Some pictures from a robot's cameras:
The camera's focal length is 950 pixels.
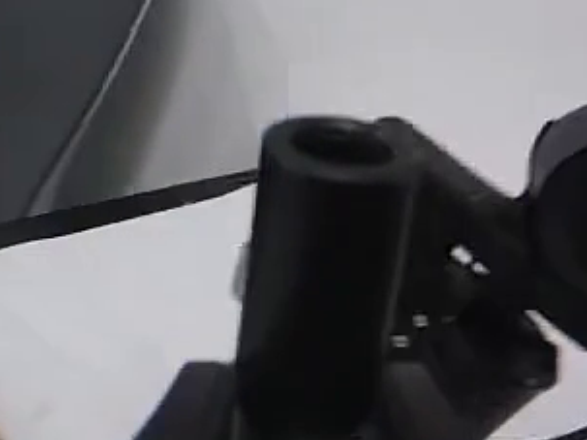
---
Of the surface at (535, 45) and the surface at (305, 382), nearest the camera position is the surface at (305, 382).
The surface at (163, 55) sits 1036 millimetres from the camera.
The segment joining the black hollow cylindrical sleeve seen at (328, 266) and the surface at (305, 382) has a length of 16 millimetres.
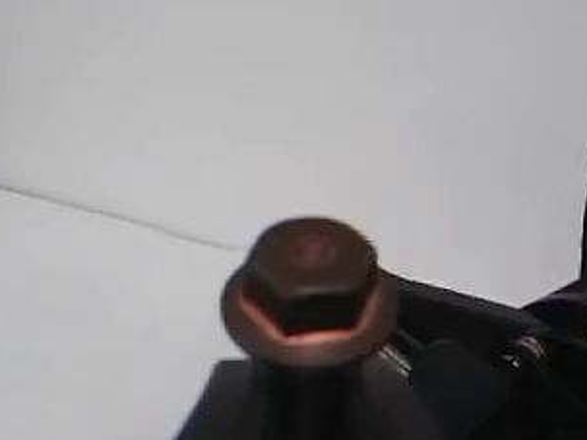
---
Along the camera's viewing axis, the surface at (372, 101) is 699 millimetres out.
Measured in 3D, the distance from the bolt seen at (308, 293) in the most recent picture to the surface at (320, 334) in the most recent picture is 5 millimetres.
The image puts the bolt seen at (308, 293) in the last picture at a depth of 99 millimetres.
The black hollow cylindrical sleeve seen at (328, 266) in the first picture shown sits 103 millimetres from the camera.
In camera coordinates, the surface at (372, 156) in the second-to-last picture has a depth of 104 millimetres.
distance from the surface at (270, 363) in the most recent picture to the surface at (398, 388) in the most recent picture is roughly 16 millimetres
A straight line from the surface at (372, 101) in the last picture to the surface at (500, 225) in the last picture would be 132 millimetres long.
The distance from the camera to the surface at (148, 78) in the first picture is 1062 millimetres.
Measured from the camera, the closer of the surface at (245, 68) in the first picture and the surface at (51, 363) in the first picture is the surface at (51, 363) in the first picture.
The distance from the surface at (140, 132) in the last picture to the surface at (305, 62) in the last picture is 164 millimetres.
